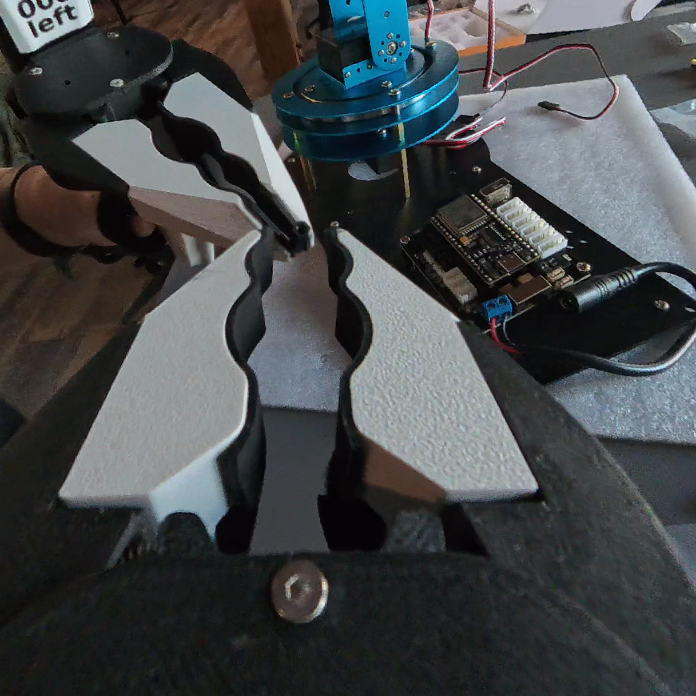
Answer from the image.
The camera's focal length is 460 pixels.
the white foam sheet at 619,172 camera distance (inches):
11.2
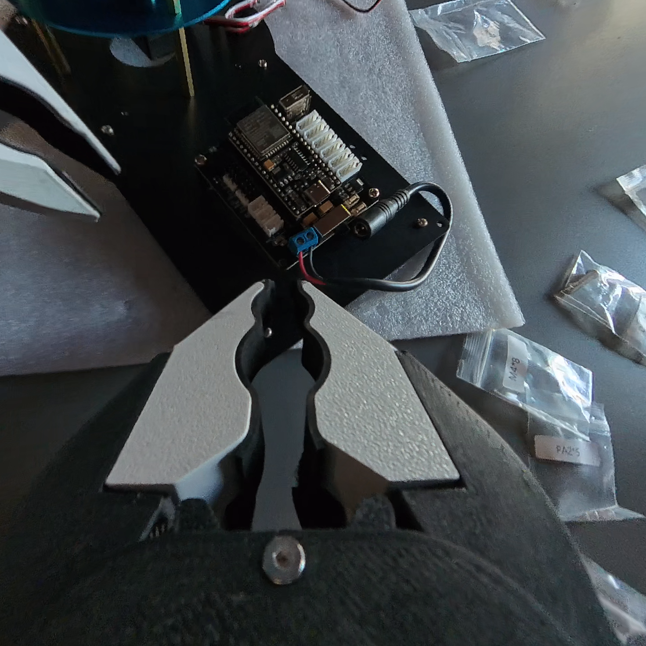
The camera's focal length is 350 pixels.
the black barrel plug at 383,211 camera distance (inches):
6.7
